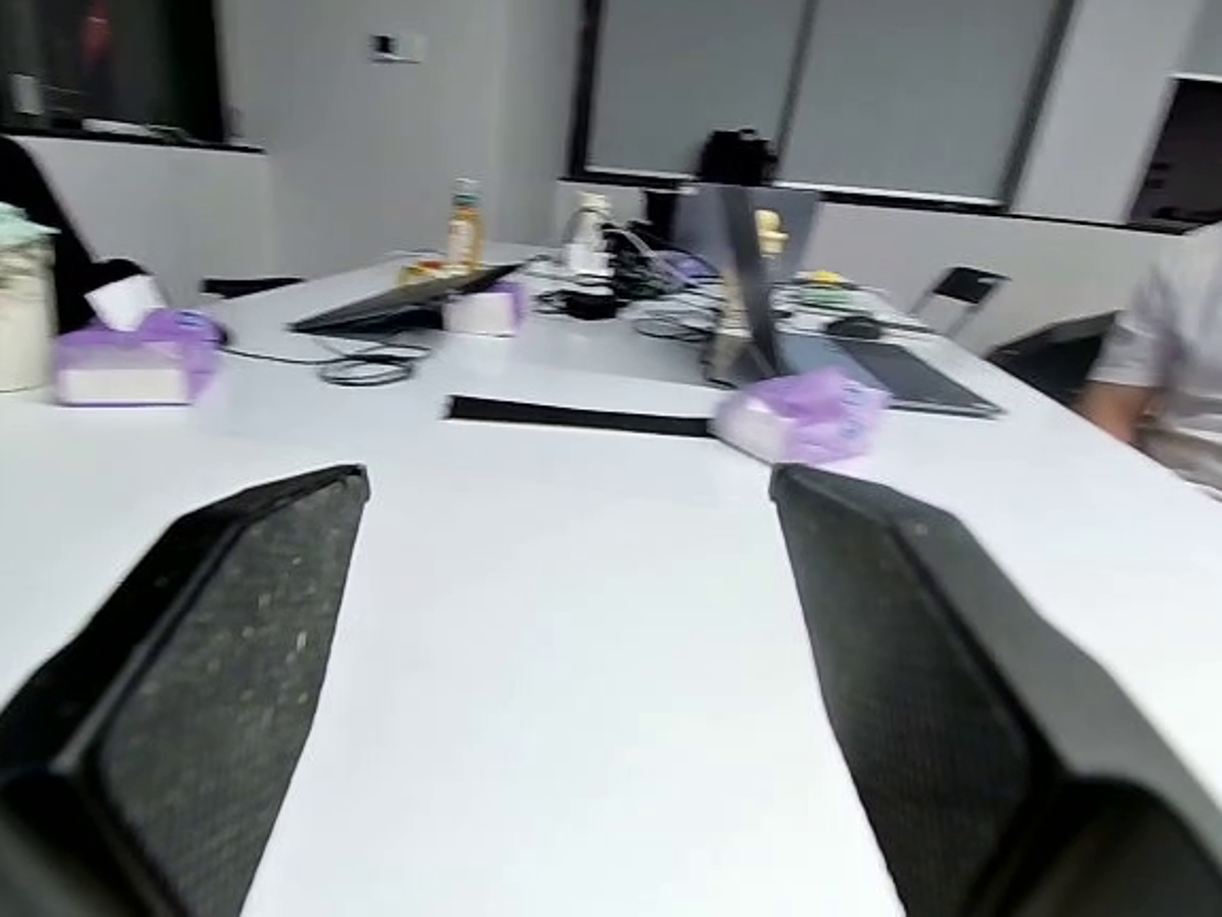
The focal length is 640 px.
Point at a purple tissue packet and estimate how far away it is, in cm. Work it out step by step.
Pixel: (819, 417)
Edges: (722, 436), (888, 403)
Size in the image = √((888 − 722)² + (436 − 403)²) = 169 px
Physical size ≈ 15.6 cm
Depth = focal length × physical size ÷ size in the image = 640 × 15.6 ÷ 169 = 59.1 cm
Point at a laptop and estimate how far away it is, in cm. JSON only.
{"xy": [928, 385], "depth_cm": 83.3}
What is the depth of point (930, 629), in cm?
6.2
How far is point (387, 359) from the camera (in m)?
0.74
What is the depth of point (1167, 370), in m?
0.93
